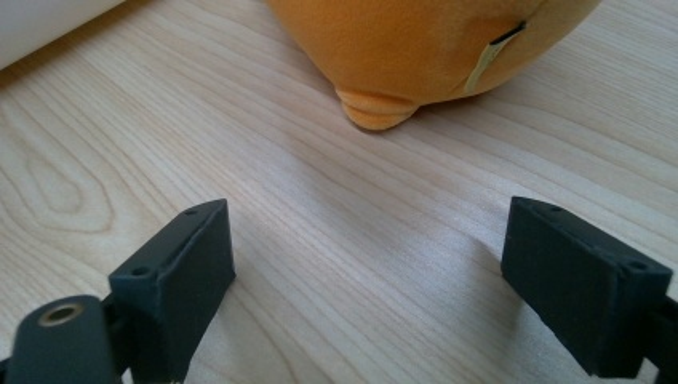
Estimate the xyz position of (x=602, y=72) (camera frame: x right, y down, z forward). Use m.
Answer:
(0.111, -0.050, 0.144)

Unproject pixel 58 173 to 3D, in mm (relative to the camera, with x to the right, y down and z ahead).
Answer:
(-98, -7, 121)

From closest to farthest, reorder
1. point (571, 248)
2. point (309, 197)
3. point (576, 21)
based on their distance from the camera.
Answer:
1. point (571, 248)
2. point (576, 21)
3. point (309, 197)

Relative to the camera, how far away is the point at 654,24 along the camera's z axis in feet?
0.521

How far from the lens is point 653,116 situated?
0.437ft

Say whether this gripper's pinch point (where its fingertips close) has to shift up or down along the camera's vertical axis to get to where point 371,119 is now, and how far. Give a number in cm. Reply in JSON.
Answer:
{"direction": "up", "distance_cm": 3.4}

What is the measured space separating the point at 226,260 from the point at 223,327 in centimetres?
2.4

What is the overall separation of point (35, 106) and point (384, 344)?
0.157 m

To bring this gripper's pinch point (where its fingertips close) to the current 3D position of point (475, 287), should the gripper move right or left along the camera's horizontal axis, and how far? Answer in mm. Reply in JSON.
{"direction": "right", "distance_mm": 32}

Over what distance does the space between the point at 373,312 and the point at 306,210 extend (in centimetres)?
3.8

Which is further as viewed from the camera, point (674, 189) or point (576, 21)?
point (674, 189)

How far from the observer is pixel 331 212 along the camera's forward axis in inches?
4.48

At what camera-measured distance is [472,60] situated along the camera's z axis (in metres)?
0.088

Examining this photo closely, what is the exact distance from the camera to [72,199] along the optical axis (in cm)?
11.6

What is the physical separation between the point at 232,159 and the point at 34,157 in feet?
0.236

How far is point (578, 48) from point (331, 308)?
153mm

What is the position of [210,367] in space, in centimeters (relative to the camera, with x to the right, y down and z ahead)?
(-3.4, 4.7, 9.3)

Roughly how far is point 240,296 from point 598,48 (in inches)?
7.01

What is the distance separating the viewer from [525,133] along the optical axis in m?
0.129

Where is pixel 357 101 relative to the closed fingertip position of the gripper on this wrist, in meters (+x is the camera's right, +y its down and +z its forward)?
(-0.002, -0.038, 0.002)

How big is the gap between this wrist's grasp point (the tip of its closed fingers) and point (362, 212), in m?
0.003

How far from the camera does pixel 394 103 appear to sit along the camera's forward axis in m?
0.112

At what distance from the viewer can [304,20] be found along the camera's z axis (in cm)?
9.4

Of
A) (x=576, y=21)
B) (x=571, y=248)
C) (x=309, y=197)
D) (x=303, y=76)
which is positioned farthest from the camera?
(x=303, y=76)

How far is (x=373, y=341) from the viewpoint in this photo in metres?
0.096

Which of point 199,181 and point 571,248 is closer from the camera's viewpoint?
point 571,248
